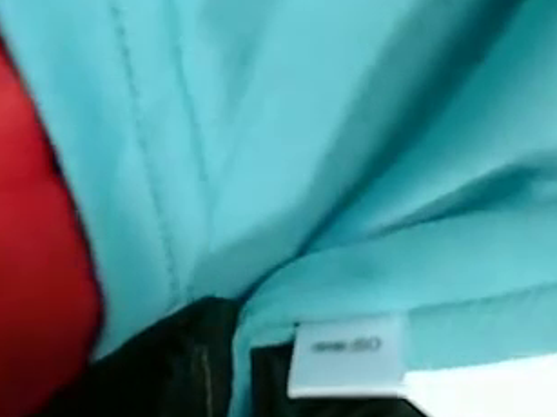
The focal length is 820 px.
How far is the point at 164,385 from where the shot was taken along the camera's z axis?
10.6cm

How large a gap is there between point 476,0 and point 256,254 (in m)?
0.051

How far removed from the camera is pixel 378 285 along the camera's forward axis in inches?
4.79

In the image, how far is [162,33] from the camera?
11.4 centimetres

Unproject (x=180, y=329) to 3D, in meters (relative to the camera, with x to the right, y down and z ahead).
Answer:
(-0.014, 0.017, 0.118)

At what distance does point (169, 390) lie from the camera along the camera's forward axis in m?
0.105

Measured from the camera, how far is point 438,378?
0.466ft

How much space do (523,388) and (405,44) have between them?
0.213ft

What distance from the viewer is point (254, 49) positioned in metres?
0.118

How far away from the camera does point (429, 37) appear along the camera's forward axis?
12.1 centimetres

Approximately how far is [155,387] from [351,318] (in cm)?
3.2

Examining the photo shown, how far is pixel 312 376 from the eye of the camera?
0.353 feet

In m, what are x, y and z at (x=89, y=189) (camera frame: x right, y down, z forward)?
(-0.028, -0.003, 0.122)

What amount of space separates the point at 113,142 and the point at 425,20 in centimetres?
4.9

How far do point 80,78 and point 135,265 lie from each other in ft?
0.099

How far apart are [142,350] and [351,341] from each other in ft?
0.095

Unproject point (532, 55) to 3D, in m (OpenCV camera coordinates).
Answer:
(0.036, -0.022, 0.116)

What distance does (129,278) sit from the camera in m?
0.128
